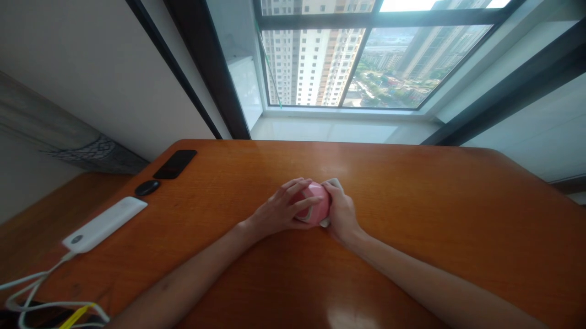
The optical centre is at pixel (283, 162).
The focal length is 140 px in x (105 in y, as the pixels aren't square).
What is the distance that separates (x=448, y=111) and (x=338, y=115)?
1.200 meters

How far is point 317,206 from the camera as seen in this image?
256 millimetres

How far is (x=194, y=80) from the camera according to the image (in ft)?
1.385

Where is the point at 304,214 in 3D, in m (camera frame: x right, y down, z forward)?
(0.041, 0.135, 0.278)

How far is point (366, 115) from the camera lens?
1.907 m

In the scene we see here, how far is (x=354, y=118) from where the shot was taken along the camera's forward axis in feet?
6.289

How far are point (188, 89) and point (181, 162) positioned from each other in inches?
12.26

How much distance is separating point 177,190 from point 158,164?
0.185 m

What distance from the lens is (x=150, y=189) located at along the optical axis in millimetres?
427

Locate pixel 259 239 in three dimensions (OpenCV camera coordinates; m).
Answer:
(-0.049, 0.206, 0.287)

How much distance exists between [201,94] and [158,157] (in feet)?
1.144

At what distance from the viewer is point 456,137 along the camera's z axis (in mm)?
603

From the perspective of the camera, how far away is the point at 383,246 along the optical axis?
222mm

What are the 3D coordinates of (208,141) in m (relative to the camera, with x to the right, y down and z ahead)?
(-0.324, -0.118, 0.605)

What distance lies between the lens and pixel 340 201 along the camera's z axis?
253 mm

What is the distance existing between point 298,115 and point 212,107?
5.410 ft

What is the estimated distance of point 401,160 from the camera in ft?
1.589

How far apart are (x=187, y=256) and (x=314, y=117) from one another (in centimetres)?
208.1
